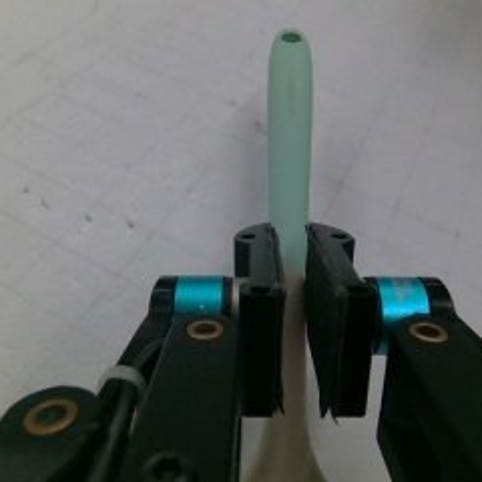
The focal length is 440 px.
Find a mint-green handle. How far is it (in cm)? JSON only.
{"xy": [290, 77], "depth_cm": 14.6}
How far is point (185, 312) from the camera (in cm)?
7.8
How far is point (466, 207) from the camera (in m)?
0.17
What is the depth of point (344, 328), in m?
0.07
